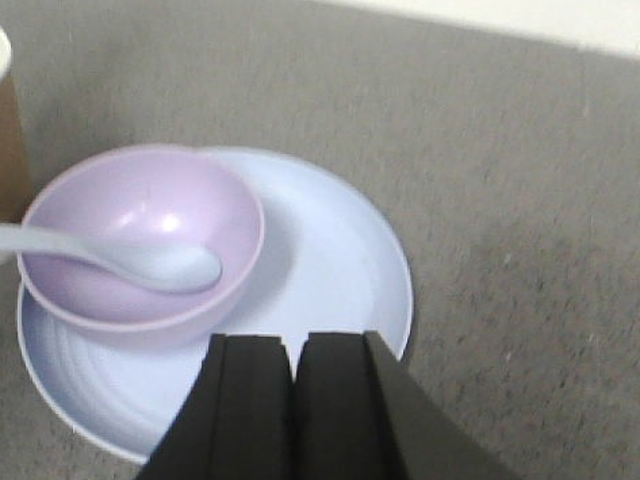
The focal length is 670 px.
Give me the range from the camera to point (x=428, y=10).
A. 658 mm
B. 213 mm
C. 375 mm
A.
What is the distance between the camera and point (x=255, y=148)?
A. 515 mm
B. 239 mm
A.
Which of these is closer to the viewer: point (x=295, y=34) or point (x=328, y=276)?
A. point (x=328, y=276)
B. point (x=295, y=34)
A.
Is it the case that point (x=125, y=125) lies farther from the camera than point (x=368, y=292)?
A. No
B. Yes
B.
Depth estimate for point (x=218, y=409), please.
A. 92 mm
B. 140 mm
A.
